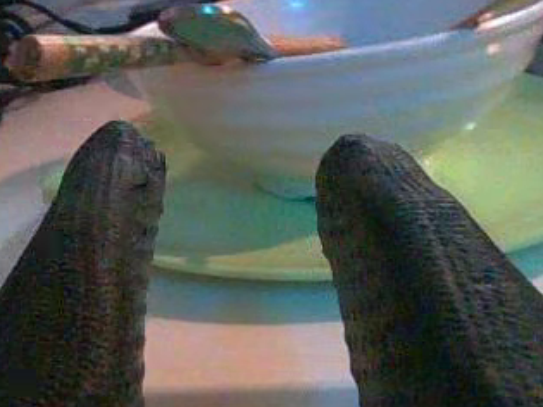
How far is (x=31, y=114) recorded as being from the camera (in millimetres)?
472

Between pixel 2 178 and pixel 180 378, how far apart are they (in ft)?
0.71

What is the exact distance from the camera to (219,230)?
0.24 metres

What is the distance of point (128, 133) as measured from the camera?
96 mm

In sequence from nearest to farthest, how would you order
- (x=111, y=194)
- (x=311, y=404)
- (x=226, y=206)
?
(x=111, y=194)
(x=311, y=404)
(x=226, y=206)

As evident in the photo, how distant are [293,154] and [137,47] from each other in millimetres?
71

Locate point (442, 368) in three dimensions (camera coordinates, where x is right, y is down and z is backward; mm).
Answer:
(15, 14, -66)

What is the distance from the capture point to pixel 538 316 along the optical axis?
0.07m

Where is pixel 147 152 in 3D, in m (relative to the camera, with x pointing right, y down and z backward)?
(-0.017, -0.007, -0.095)

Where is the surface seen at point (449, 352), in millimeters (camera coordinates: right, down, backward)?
(15, 13, -66)

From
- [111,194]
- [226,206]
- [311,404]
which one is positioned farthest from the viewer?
[226,206]

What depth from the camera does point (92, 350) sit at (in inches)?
2.45

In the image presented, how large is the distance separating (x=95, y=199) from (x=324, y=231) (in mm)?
36

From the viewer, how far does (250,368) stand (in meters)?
0.19

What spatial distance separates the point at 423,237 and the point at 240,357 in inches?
5.17

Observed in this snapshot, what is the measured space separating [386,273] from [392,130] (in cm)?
14.6

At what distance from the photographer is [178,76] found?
0.21 m

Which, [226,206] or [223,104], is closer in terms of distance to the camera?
[223,104]

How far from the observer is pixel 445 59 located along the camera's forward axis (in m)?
0.20

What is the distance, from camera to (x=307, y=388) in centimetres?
18.6

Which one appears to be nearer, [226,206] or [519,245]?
[519,245]

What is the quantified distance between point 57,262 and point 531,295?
0.151 ft
